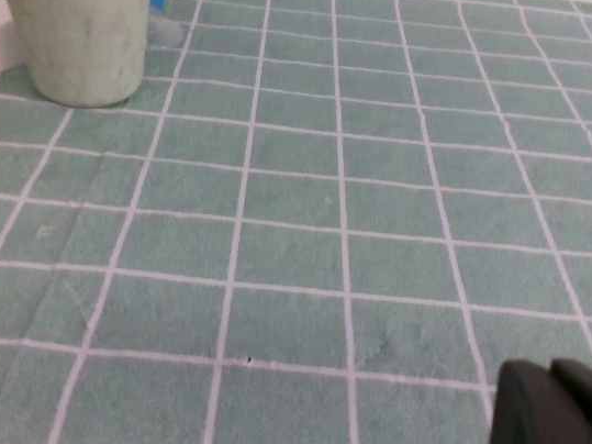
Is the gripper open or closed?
Can't tell from this view
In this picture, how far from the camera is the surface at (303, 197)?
About 32.2 cm.
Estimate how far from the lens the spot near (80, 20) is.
About 31.8 cm.
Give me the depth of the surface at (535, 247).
About 31.2 cm.
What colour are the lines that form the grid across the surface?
The grid lines are pale pink.
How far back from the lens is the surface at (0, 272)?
About 26.1 cm.
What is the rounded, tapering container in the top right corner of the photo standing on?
The rounded container is actually in the top left corner, and it stands on the surface with the grid pattern.
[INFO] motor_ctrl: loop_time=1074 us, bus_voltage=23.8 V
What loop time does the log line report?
1074 us
